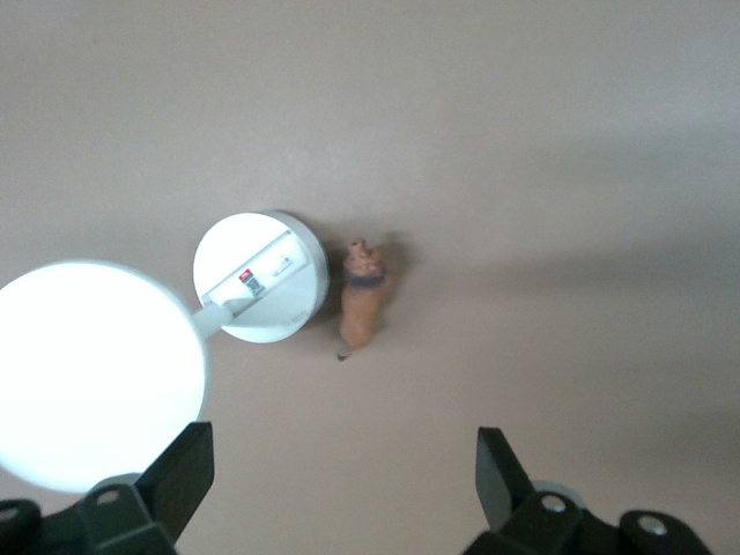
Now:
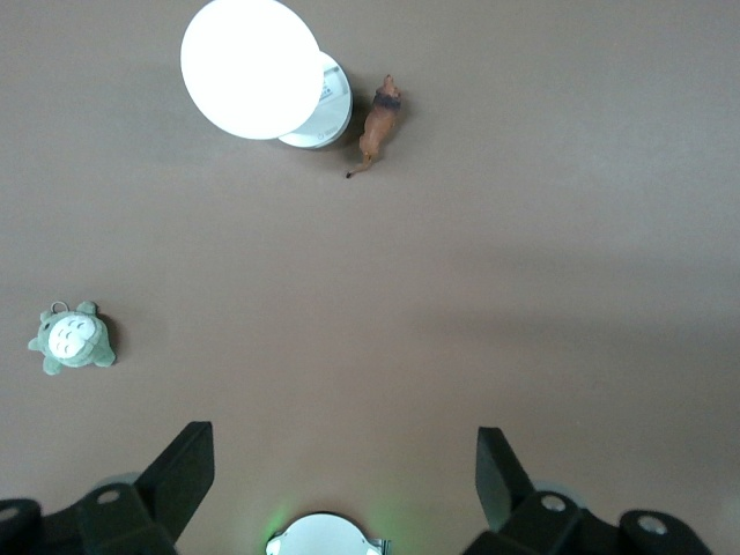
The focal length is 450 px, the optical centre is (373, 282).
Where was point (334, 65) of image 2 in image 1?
[284, 229]
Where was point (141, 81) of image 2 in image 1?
hidden
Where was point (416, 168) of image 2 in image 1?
[435, 332]
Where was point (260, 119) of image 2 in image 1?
[113, 455]
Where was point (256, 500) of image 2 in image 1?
out of view
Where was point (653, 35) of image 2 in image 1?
out of view
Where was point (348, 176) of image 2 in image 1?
[341, 358]
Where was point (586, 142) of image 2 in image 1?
[701, 253]
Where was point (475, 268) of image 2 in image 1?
[551, 456]
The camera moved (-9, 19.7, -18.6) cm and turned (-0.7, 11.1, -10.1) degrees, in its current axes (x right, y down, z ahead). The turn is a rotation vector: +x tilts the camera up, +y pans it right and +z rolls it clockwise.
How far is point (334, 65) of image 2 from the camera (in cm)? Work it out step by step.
In image 1: (284, 229)
Lens distortion: small
Corrected for the turn = (284, 229) rotated by (0.7, -11.1, 10.1) degrees = (201, 197)
Shift in x = 201 - 334 = -133 px
Pixels from centre = 201 - 373 = -172 px
Depth = (focal length * move right - pixels from centre * move ahead) / shift = (450 * (-9) - (-172) * (-18.6)) / (-133) = (-4050 - 3199.2) / (-133) = -7249.2 / (-133) = 54.5 cm
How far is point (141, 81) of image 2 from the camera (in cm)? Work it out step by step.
In image 1: hidden, so can't triangulate
Depth by eye: about 58.8 cm
